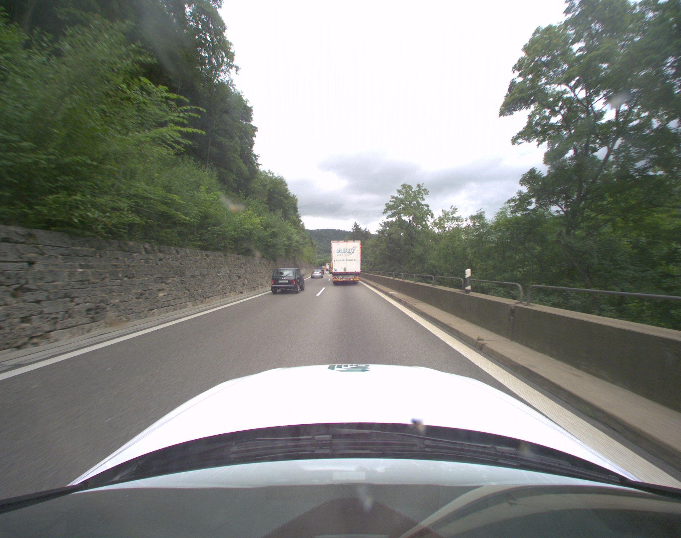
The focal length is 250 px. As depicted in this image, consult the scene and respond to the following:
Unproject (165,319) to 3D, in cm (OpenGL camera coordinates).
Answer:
(-567, -161, -805)

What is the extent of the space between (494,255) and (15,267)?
18.8 metres

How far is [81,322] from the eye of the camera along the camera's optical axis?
5893 millimetres

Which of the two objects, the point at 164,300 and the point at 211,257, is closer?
the point at 164,300

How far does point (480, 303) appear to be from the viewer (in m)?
6.07

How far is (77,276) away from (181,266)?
4.05m

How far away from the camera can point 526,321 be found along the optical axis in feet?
14.9

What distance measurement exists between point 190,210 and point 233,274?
476 centimetres

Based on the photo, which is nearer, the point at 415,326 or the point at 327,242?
the point at 415,326

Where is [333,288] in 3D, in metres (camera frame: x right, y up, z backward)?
(-0.89, -1.60, -19.94)

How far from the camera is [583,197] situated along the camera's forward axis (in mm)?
10986

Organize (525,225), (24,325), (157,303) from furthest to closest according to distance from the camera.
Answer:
(525,225) > (157,303) > (24,325)

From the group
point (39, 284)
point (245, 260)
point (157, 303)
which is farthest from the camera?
point (245, 260)

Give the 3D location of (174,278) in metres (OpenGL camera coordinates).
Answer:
(-6.41, -0.41, -9.59)

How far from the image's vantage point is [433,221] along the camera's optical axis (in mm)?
33656

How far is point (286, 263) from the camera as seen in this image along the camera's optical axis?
101 ft

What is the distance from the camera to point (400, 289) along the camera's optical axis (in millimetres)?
14549

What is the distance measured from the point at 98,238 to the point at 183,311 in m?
3.43

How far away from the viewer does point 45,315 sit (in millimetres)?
5271

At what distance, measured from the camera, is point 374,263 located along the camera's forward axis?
57.9m

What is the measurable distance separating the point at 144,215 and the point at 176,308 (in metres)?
3.39

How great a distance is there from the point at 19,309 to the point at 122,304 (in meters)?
2.22
